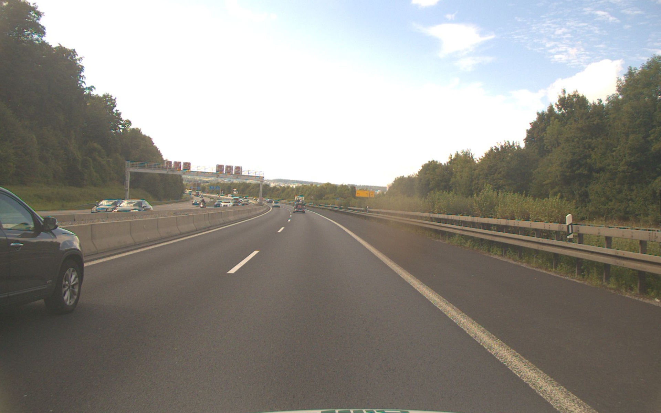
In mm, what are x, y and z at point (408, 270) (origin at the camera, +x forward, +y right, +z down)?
(13115, 1700, 1509)

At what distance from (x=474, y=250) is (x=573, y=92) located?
6807 cm

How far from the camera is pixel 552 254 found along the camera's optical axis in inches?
617

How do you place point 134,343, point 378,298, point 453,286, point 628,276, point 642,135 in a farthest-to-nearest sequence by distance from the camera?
point 642,135 → point 628,276 → point 453,286 → point 378,298 → point 134,343

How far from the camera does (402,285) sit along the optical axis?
10.8 meters

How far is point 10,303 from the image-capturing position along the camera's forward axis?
20.0ft

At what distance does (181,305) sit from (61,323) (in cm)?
175

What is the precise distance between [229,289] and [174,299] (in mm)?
1493

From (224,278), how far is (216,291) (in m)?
1.78

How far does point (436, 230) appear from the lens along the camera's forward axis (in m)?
29.6

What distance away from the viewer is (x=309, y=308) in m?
8.15

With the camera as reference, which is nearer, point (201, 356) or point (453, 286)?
point (201, 356)

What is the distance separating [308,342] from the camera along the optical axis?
6.21 m

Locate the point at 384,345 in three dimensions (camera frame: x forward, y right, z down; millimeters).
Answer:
(6012, 525, 1466)

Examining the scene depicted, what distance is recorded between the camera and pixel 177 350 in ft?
19.1

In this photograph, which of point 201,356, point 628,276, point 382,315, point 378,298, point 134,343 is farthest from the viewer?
point 628,276

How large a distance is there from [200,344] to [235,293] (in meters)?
3.51

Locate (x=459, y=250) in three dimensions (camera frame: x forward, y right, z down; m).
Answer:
(19.03, 4.24, 1.54)

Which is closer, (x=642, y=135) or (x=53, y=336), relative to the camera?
(x=53, y=336)

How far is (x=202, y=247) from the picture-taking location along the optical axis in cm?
1884

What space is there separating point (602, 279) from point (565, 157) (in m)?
45.4

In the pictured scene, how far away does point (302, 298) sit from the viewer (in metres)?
8.93

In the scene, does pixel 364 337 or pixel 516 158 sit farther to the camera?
pixel 516 158
